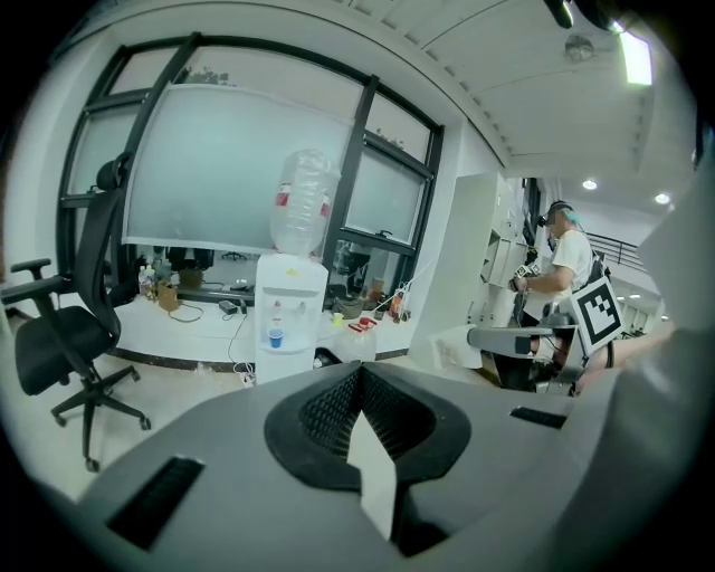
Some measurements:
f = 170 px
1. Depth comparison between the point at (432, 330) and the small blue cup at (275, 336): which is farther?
The point at (432, 330).
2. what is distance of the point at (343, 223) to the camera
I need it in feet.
4.3 ft.
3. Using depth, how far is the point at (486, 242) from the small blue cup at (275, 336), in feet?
5.1 ft.
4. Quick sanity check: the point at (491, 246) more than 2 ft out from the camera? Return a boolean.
True
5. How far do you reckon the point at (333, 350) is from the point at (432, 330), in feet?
3.1 ft.
